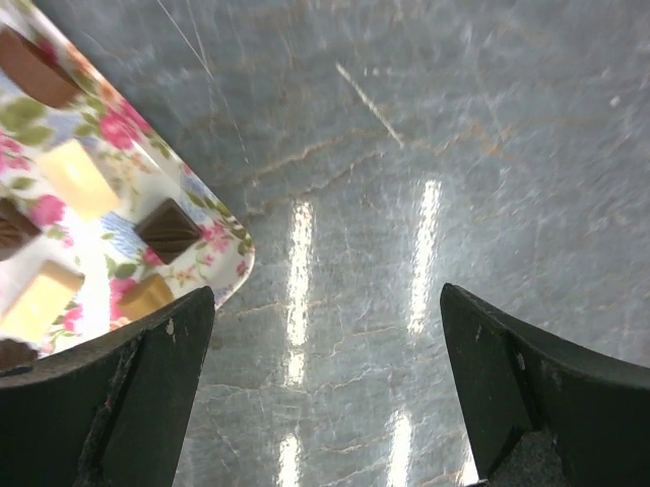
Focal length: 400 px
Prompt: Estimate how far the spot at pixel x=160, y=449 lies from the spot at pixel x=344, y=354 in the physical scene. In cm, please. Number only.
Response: 18.7

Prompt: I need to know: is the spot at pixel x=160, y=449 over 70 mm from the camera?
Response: Yep

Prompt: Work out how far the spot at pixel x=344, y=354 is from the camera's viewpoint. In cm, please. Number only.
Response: 28.0

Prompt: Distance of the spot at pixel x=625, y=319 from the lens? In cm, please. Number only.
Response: 40.0

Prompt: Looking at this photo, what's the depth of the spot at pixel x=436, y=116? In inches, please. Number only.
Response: 10.6

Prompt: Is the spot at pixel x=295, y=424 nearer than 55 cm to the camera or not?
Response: Yep

